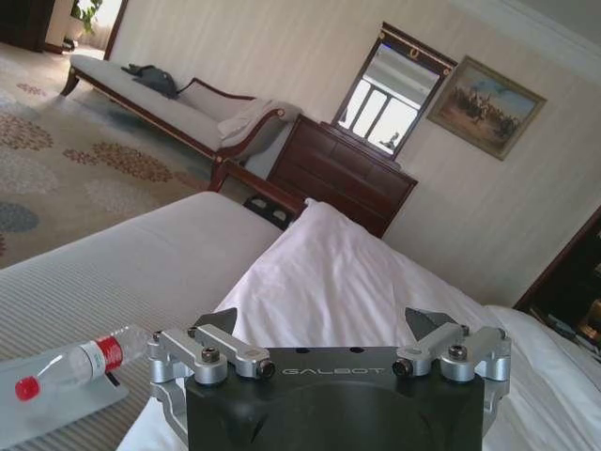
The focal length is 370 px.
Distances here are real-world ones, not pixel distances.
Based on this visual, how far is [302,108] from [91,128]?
1829mm

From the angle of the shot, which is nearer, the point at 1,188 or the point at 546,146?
the point at 1,188

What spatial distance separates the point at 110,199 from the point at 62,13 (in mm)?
3292

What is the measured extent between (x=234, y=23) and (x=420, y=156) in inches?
85.19

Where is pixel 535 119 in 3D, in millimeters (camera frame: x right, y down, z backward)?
(2066, -984, -3267)

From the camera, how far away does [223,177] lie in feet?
5.878

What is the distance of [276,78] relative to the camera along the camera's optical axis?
11.615ft

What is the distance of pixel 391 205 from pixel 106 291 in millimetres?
2687

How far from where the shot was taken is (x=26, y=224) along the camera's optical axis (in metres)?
1.564

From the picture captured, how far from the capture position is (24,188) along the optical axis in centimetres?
177.3

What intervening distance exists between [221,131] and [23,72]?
175.8 centimetres

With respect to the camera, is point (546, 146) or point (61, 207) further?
point (546, 146)

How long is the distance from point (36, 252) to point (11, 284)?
2.813 ft

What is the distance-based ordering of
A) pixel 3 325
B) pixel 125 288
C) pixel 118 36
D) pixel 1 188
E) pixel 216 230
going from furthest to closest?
1. pixel 118 36
2. pixel 1 188
3. pixel 216 230
4. pixel 125 288
5. pixel 3 325

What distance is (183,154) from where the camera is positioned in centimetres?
336.5

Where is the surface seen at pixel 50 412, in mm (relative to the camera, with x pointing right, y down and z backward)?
(-380, 273, -552)

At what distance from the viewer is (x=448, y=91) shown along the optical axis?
130.75 inches

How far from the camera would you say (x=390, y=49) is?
10.788 ft

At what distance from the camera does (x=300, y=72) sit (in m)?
3.492

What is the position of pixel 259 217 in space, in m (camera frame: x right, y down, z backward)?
(-0.205, -0.062, -1.763)

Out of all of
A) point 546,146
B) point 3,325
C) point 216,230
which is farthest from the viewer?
point 546,146

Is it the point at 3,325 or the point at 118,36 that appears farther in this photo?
the point at 118,36

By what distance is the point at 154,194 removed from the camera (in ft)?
8.030
